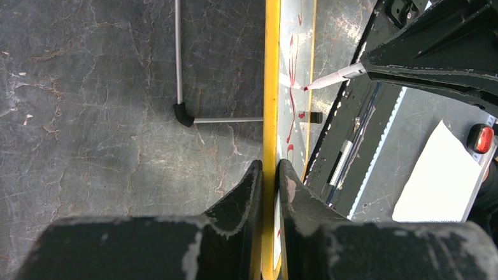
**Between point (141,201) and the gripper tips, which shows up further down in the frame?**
Point (141,201) is further down in the frame.

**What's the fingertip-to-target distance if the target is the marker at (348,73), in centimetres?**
Estimated at 11.0 centimetres.

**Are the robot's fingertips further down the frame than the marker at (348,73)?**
Yes.

